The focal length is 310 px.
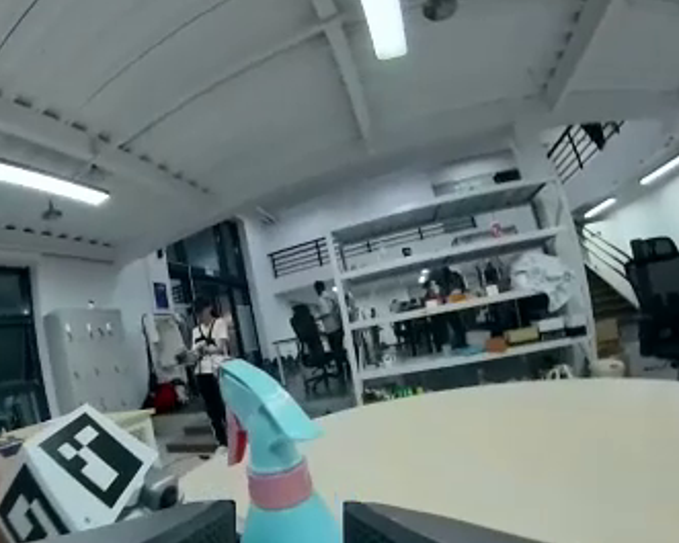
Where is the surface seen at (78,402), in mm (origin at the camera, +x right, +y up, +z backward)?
(-2756, -1274, -2375)

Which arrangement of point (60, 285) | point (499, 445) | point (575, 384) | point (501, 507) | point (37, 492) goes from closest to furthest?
point (37, 492)
point (501, 507)
point (499, 445)
point (575, 384)
point (60, 285)

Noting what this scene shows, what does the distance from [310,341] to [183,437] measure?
202.0 centimetres

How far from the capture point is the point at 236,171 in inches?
130.58

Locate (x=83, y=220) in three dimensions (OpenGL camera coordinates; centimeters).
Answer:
(-299.2, 78.0, -302.8)

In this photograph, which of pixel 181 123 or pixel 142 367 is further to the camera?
pixel 142 367

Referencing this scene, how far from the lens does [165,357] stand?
4.092 metres

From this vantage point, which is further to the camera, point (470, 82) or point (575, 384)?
point (470, 82)

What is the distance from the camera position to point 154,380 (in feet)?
12.549

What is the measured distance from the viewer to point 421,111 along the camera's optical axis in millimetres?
3103

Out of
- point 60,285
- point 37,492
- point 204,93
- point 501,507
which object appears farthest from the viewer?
point 60,285

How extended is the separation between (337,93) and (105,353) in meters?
3.684

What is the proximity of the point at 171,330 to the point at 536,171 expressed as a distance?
16.672 ft

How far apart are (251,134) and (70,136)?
5.032 feet

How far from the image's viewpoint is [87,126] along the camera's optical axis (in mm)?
1910

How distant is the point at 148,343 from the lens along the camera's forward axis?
12.909ft

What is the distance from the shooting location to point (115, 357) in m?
3.064

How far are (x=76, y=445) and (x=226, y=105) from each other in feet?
9.133

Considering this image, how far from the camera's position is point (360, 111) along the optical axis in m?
2.700

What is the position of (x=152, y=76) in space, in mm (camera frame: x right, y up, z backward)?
(-1195, 1414, -1823)

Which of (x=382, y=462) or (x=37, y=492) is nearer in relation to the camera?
(x=37, y=492)

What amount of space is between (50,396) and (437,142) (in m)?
5.135

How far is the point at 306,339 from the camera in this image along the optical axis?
4015 mm
